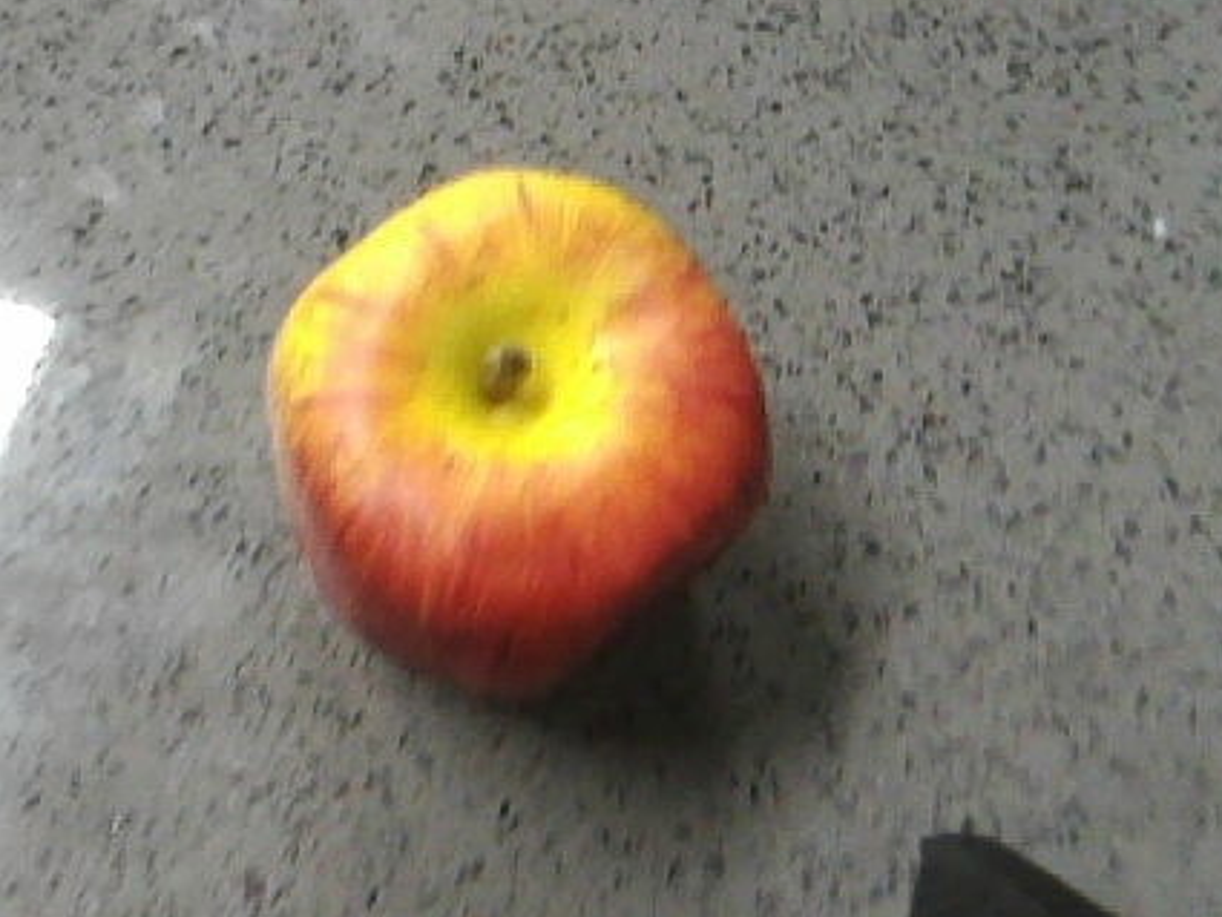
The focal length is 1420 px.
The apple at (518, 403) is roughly 6.4 cm across.
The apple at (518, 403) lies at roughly 18.1 cm from the camera.
